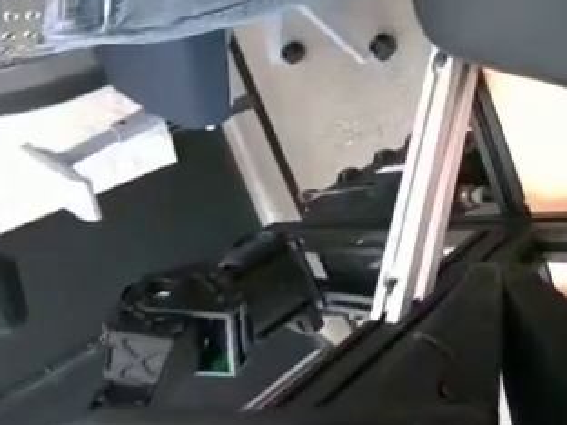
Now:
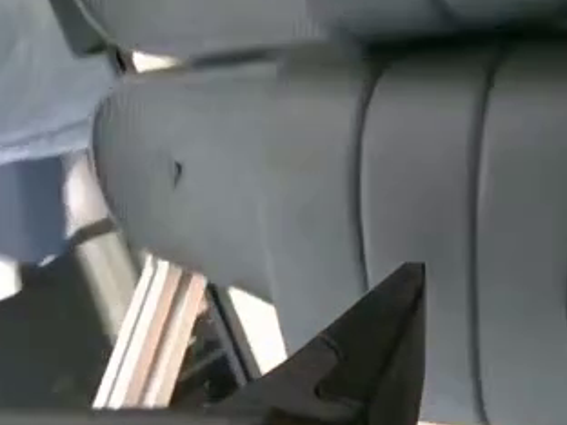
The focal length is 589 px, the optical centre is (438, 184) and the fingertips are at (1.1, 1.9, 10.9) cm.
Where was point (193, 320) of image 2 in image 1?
[465, 119]
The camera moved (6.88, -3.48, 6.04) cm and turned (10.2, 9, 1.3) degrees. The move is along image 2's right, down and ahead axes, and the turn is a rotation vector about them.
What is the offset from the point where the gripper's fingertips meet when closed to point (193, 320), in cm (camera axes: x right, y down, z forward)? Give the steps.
In image 1: (465, 119)
Lens distortion: small
Corrected for the turn = (465, 119) rotated by (-10.2, -9, -1.3) degrees = (372, 225)
Parallax in x = 372 - 193 = 179 px
Pixels from centre = 372 - 438 = -66 px
Depth = (focal length × move right - pixels from centre × move ahead) / parallax = (589 × 6.88 - (-66) × 6.04) / 179 = (4052.32 - (-398.64)) / 179 = 4450.96 / 179 = 24.9 cm
Right of the camera = (x - centre x) × depth / focal length = (193 - 438) × 24.9 / 589 = -10.4 cm
Down from the camera = (y - centre y) × depth / focal length = (320 - 184) × 24.9 / 589 = 5.7 cm
Offset = (right, down, depth) - fingertips = (-10.4, 5.7, 24.9) - (1.1, 1.9, 10.9) = (-11.5, 3.8, 14.0) cm
Is that point where the fingertips would close? no
